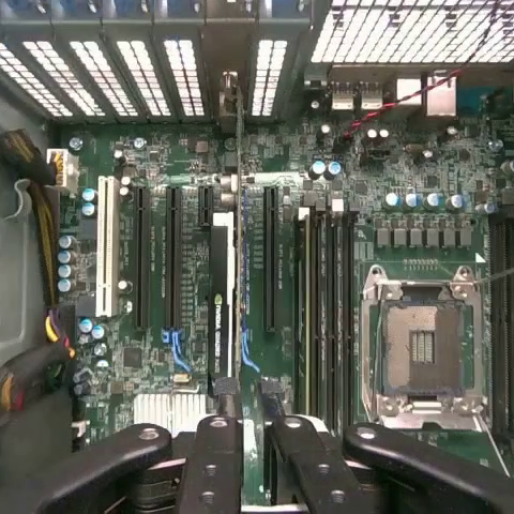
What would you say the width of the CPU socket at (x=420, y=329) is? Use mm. Somewhere near 76 mm.
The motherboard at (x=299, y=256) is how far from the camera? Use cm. About 26.3 cm.
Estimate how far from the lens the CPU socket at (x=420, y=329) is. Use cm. Looks like 26.2 cm.
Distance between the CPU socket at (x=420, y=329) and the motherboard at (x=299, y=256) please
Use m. ~0.089 m
